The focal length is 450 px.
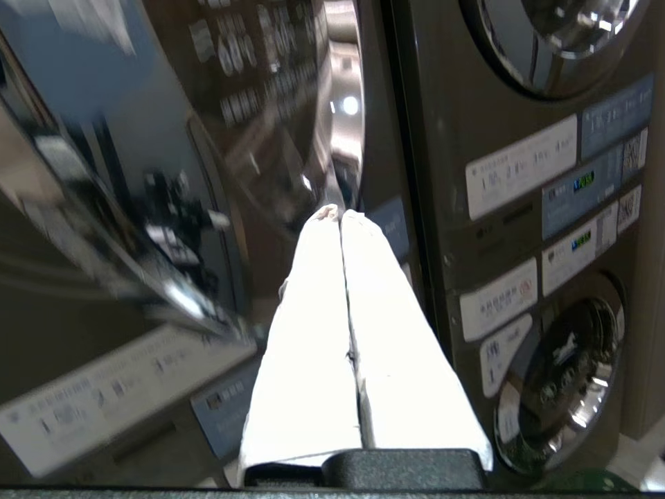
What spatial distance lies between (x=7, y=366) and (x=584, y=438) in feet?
4.388

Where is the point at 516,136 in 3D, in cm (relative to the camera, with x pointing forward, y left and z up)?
(77.7, -29.9, 18.4)

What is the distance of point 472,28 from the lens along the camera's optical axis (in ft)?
2.209

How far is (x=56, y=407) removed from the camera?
0.455 metres

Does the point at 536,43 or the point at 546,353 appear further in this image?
the point at 546,353

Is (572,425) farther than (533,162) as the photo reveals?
Yes

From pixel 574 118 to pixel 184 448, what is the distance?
2.746 ft

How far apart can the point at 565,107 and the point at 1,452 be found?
956 millimetres

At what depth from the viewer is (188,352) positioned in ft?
1.735

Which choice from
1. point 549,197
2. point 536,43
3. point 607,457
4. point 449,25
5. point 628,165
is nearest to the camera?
point 449,25

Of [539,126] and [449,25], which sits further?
[539,126]

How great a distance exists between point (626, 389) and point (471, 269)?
0.930 metres

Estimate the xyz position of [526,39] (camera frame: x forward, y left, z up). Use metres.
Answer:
(0.725, -0.294, 0.320)

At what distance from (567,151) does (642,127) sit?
27.9 cm

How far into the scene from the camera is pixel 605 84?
2.915ft

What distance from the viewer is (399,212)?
2.288ft

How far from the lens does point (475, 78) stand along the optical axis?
2.294 feet

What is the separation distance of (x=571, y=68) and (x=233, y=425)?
0.782 metres

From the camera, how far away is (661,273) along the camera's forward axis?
1.328m

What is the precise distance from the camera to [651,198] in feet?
3.992

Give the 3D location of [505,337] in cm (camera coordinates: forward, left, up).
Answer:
(93.0, -33.9, -17.5)

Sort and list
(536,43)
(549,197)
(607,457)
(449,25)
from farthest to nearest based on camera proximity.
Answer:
(607,457) > (549,197) > (536,43) > (449,25)

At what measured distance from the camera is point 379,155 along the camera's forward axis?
649mm
